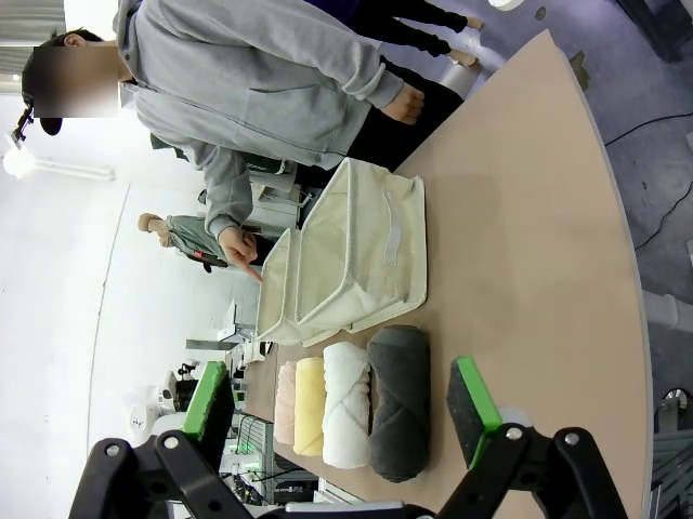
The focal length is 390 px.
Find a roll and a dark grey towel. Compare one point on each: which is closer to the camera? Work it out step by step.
Roll: at (348, 370), depth ~ 63.9 cm
Dark grey towel: at (397, 350), depth ~ 50.7 cm
Depths: 50.7 < 63.9
Closer: dark grey towel
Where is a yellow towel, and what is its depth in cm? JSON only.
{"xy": [309, 411], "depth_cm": 78.4}
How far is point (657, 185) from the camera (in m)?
0.947
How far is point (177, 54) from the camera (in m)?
0.600
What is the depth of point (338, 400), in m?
0.622
